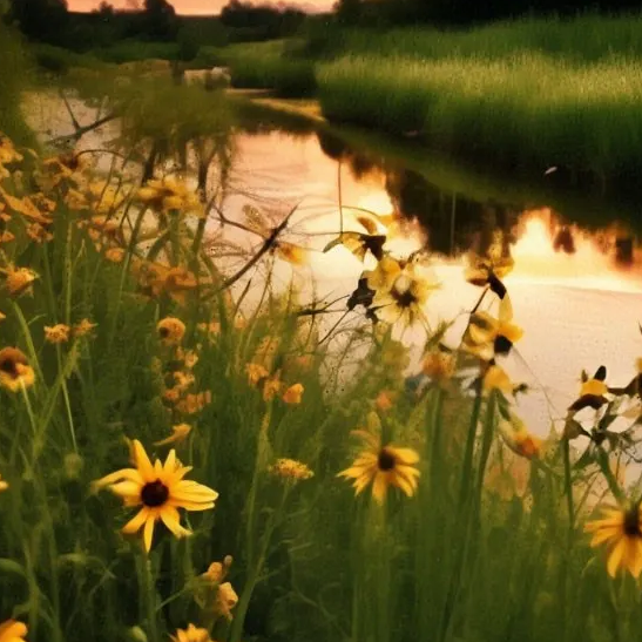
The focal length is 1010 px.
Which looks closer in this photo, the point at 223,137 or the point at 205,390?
the point at 205,390

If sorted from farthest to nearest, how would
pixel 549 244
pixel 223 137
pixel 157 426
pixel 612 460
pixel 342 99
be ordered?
1. pixel 342 99
2. pixel 223 137
3. pixel 549 244
4. pixel 612 460
5. pixel 157 426

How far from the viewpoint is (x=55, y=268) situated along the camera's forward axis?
2070 millimetres

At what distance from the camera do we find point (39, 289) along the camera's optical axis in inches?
74.7

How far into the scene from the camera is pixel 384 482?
828mm

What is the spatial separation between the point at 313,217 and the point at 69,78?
11.4 feet

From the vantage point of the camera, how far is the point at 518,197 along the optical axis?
21.5ft

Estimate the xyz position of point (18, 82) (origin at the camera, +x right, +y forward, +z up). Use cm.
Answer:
(-163, 554, 129)

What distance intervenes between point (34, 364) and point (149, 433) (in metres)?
0.33

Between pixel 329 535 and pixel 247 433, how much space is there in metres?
0.20

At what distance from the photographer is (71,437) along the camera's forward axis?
127 cm

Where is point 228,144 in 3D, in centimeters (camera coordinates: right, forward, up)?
(-60, 661, 114)

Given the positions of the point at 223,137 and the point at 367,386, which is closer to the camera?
the point at 367,386

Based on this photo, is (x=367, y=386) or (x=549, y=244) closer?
(x=367, y=386)

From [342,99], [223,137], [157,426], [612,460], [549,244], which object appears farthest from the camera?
[342,99]

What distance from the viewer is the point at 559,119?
737 cm

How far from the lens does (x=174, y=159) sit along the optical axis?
471 centimetres

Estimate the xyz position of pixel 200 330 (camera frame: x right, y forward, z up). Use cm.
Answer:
(-21, 178, -2)

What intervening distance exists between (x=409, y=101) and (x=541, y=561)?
31.1 feet

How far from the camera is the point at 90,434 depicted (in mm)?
1282

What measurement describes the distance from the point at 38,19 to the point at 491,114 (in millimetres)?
3863

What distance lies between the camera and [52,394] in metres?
0.99

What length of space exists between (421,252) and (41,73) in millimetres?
6831
